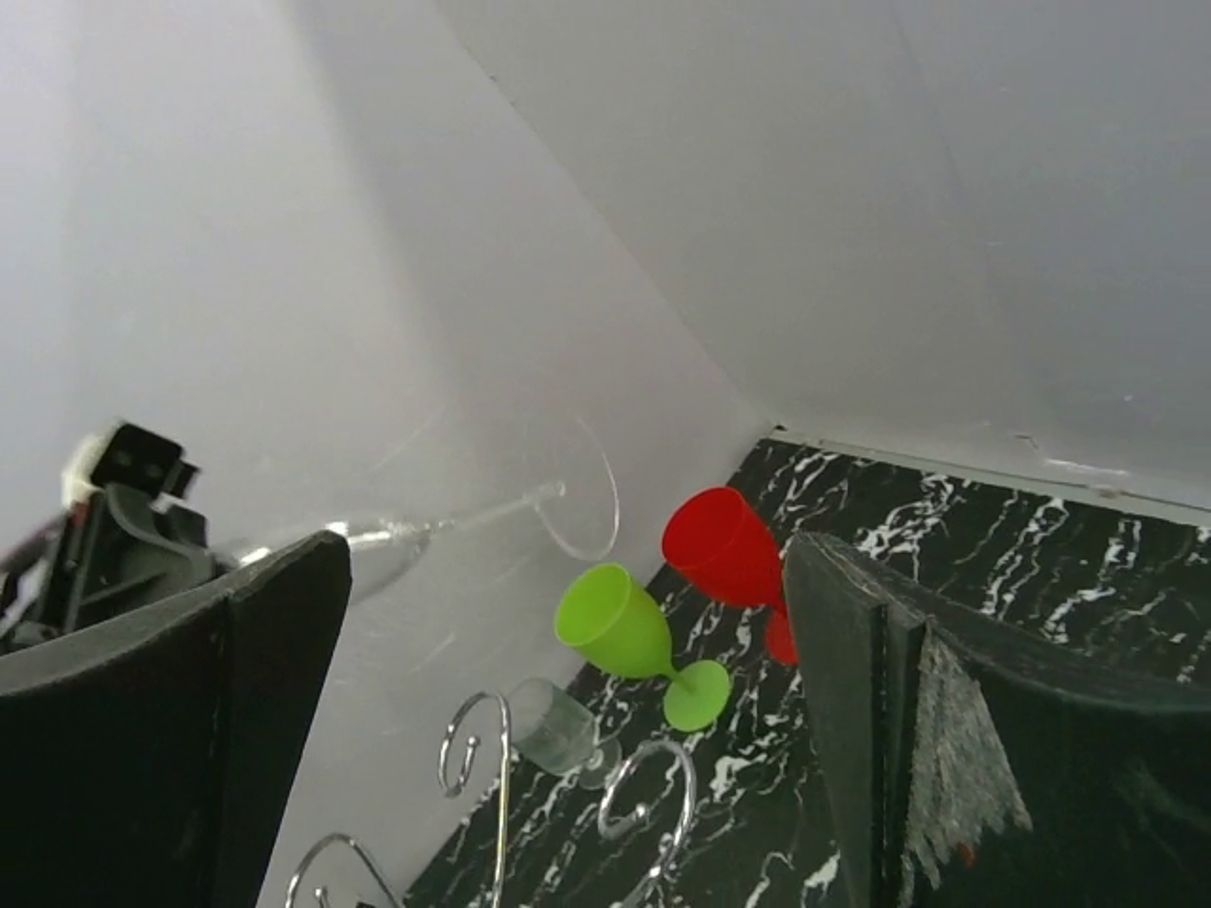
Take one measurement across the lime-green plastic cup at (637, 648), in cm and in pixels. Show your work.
Real span: about 18.6 cm
Edge pixels: (571, 584), (712, 722)
Apparent span = sqrt((712 - 571)^2 + (722 - 584)^2) = 197 px
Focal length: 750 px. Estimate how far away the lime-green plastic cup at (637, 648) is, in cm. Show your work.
Distance = focal length * real span / apparent span = 750 * 18.6 / 197 = 70.8 cm
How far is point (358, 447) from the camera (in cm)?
73.2
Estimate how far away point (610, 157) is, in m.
0.724
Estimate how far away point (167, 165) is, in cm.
62.0
